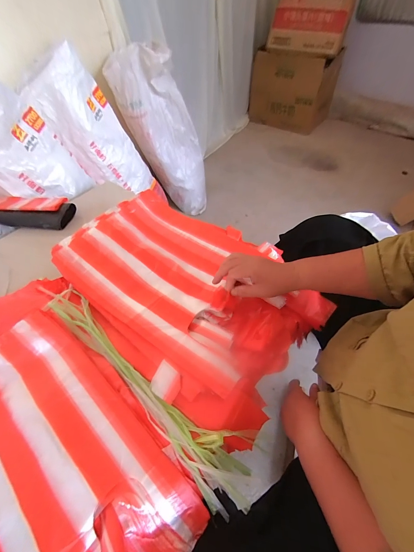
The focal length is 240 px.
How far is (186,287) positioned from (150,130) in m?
0.930

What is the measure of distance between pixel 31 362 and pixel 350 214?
95.6 cm

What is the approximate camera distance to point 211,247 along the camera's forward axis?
572 millimetres

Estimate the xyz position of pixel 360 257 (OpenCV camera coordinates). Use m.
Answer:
(0.267, -0.025, 0.413)

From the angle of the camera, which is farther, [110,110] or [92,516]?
[110,110]

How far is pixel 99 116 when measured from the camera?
3.087 feet

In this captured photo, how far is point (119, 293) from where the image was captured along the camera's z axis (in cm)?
48.5

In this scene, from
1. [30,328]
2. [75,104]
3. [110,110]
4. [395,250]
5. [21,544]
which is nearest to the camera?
[21,544]

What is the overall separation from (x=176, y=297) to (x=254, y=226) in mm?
1036

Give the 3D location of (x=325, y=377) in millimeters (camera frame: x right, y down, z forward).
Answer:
(221, 193, 411)

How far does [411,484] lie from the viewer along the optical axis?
18.6 cm

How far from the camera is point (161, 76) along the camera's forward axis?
1.011 metres

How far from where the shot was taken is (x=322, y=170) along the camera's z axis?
164.0 cm

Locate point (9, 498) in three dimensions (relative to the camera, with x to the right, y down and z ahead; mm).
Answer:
(-259, 294, 274)

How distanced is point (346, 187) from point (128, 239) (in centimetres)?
148.1

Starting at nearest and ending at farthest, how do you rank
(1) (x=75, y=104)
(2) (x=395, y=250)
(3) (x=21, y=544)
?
(3) (x=21, y=544)
(2) (x=395, y=250)
(1) (x=75, y=104)

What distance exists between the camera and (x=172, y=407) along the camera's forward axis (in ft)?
1.223

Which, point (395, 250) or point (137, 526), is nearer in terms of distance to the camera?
point (137, 526)

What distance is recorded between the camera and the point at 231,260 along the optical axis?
0.459m

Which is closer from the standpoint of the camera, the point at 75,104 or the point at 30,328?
the point at 30,328

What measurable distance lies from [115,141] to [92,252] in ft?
2.193

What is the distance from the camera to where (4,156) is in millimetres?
722

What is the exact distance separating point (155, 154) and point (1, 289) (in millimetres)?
861
